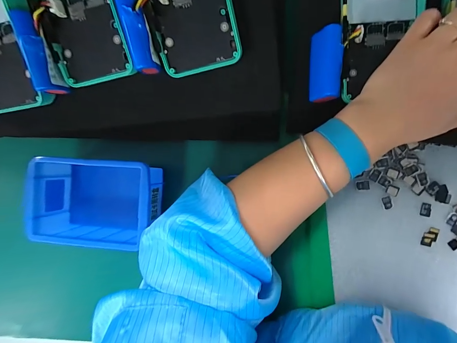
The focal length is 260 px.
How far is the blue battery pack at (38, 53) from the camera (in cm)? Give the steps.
Edges: (10, 9), (54, 93)
Real span ≈ 8.8 cm
Apparent span = √((54 - 10)² + (93 - 9)²) = 95 px
Depth = focal length × real span / apparent span = 260 × 8.8 / 95 = 24.1 cm
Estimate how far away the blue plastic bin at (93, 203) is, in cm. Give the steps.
Edges: (24, 197), (161, 209)
Real span ≈ 16.9 cm
Apparent span = √((161 - 24)² + (209 - 197)²) = 138 px
Depth = focal length × real span / apparent span = 260 × 16.9 / 138 = 31.8 cm
